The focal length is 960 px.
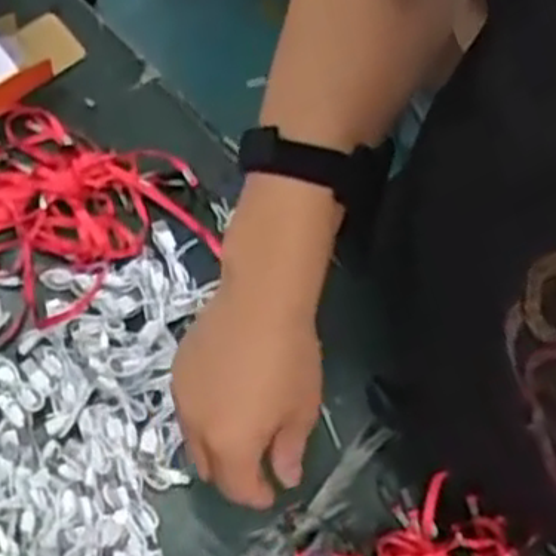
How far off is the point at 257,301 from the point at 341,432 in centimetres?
26.4

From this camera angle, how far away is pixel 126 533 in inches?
28.56

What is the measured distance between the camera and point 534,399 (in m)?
0.437

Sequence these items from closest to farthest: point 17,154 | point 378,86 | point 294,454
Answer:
point 378,86 → point 294,454 → point 17,154

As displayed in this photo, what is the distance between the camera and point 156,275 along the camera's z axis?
2.586 ft

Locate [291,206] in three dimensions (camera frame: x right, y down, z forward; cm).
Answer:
(0.7, -4.0, 53.4)

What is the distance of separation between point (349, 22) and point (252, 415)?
226 millimetres

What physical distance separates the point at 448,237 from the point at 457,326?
2.82 inches

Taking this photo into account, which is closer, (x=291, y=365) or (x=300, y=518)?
(x=291, y=365)

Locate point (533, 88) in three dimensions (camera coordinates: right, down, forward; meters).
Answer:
(0.086, -0.065, 0.333)

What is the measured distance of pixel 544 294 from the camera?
1.288 ft

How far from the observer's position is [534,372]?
0.429 metres

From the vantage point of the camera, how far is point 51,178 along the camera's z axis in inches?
31.46

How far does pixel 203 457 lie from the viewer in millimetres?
582

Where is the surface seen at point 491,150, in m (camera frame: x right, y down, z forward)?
(0.156, -0.095, 0.727)

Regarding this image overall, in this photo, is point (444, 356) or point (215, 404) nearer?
point (215, 404)

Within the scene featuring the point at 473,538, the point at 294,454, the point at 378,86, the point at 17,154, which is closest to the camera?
the point at 378,86

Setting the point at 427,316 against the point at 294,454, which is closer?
the point at 294,454

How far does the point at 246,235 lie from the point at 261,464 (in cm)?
14.0

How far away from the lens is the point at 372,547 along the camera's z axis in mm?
756

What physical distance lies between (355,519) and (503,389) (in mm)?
151

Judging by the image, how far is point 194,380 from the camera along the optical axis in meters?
0.561

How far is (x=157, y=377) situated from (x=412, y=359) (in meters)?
0.199
